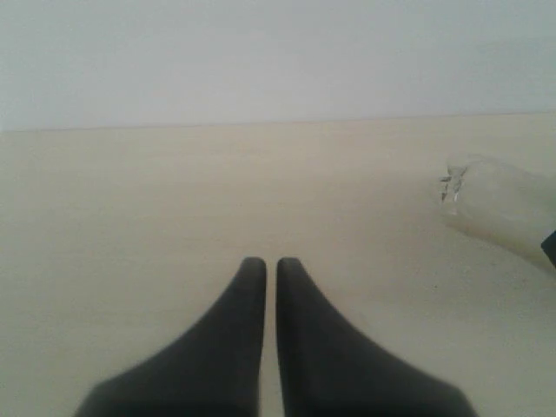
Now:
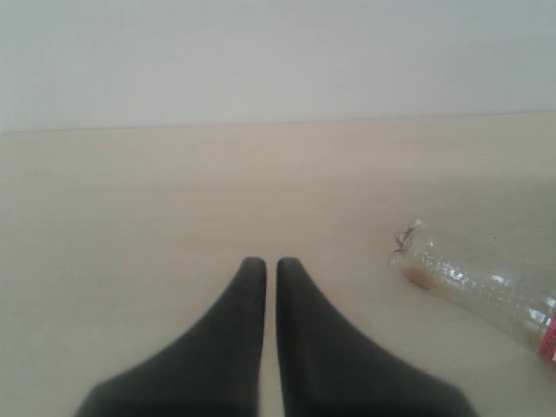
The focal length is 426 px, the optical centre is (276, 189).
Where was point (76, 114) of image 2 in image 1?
[75, 112]
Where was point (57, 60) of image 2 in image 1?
[56, 58]
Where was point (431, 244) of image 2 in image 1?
[431, 243]
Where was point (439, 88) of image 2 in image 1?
[439, 86]
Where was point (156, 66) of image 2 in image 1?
[155, 64]
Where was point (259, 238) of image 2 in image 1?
[259, 237]
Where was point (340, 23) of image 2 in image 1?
[339, 20]
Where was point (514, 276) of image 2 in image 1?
[515, 275]
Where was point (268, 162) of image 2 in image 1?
[268, 160]
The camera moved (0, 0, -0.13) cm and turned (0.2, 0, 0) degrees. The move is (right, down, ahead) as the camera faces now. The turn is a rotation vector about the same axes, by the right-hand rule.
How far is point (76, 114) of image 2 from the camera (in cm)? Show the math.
Same point in image 1: (75, 112)
Lens distortion: small
Corrected for the turn = (75, 112) rotated by (-0.2, 0, 0) degrees = (75, 114)
Disparity in x = 75 − 76 = -1 px, too small to triangulate
Estimated depth ≈ 66.0 cm
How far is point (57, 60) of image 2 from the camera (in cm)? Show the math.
Same point in image 1: (56, 58)
Lens distortion: small
Corrected for the turn = (56, 58) rotated by (-0.2, 0, 0) degrees = (56, 60)
Disparity in x = 56 − 57 = -1 px, too small to triangulate
Estimated depth ≈ 61.0 cm
